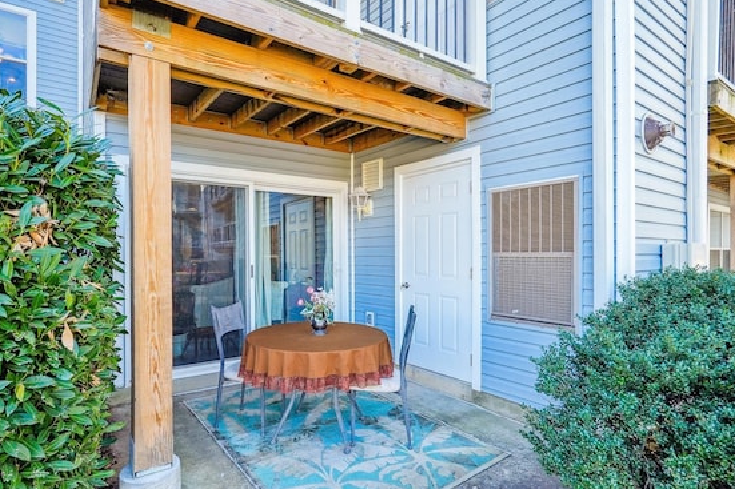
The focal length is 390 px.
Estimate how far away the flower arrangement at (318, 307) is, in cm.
311.3
